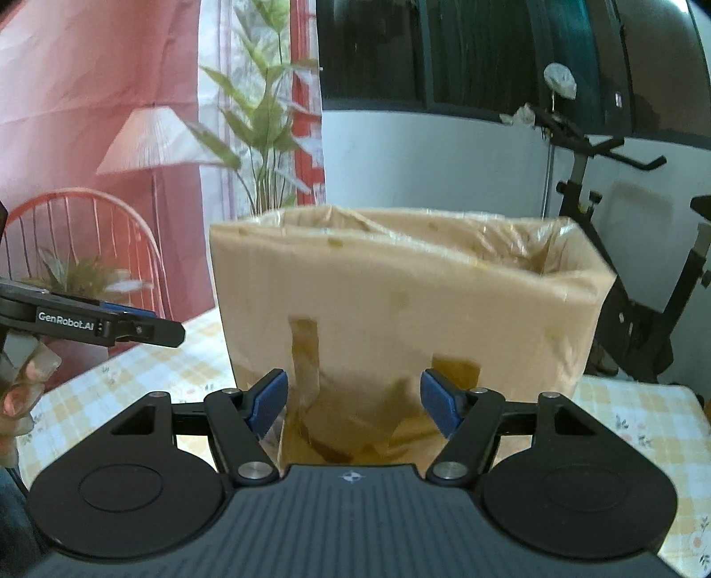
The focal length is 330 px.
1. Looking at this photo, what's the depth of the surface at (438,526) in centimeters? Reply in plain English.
It's about 4.1 cm away.
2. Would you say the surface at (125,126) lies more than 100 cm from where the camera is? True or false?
False.
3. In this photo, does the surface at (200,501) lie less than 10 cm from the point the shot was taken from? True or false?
True.
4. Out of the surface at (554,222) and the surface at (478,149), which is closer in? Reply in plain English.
The surface at (554,222) sits closer.
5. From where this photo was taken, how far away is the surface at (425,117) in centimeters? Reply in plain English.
I'd say 118.1 cm.
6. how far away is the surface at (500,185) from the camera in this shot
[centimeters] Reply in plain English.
About 134.5 cm.
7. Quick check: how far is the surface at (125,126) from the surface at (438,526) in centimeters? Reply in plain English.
It comes to 66.6 cm.
